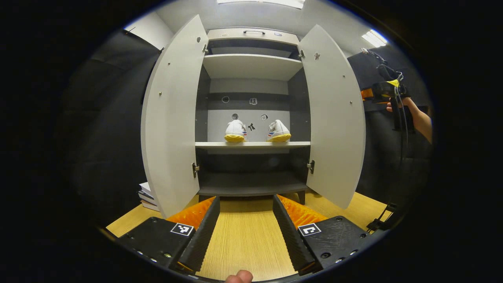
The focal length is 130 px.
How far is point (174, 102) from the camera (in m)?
0.279
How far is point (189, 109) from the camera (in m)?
0.384
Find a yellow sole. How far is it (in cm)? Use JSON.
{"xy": [231, 138], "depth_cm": 40.8}
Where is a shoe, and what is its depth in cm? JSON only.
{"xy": [278, 135], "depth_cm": 41.4}
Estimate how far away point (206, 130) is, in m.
0.662
